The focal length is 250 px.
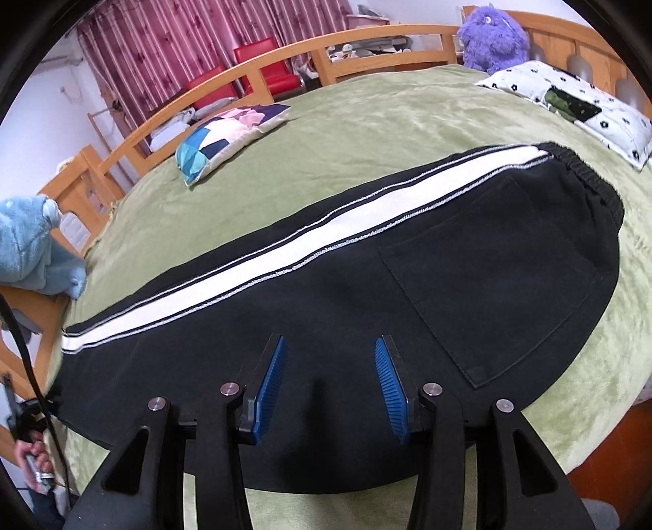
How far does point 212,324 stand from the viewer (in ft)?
0.75

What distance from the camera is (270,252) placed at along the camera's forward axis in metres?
0.26

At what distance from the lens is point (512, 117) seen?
0.37 meters

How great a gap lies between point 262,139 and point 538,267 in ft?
2.22

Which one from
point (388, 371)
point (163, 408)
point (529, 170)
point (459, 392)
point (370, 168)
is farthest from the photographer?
point (370, 168)

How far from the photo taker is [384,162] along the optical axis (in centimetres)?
35.1

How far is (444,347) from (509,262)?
0.10m

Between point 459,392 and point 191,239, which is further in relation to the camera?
point 191,239

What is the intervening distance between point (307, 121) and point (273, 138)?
0.11m

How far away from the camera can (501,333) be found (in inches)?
5.65

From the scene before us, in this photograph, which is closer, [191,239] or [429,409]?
[429,409]

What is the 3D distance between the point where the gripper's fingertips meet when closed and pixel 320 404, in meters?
0.06

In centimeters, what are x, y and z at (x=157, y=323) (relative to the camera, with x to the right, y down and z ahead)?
(-21.4, 5.6, 25.3)

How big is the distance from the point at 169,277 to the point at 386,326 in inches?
10.88

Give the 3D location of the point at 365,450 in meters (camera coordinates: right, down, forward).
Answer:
(0.021, 0.107, 0.128)

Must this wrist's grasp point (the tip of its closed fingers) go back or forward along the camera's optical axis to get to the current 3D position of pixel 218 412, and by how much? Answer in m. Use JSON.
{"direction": "back", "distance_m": 0.064}

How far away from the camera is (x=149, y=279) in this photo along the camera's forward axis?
0.35 meters

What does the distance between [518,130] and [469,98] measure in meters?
0.26

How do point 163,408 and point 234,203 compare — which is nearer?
point 163,408

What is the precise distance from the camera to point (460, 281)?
0.580ft

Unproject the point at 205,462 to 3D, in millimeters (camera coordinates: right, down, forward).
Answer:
(-32, 47, 45)

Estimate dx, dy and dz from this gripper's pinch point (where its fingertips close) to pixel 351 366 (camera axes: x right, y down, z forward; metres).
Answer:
(0.014, 0.025, 0.038)

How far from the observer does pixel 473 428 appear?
0.06 meters

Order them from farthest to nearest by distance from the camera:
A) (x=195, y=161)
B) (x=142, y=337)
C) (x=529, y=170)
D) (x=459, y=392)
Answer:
1. (x=195, y=161)
2. (x=142, y=337)
3. (x=529, y=170)
4. (x=459, y=392)

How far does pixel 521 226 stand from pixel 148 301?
17.59 inches

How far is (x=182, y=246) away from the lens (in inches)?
14.83

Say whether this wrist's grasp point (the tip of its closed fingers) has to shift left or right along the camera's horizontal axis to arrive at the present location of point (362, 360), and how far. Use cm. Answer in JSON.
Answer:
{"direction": "right", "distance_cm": 2.1}
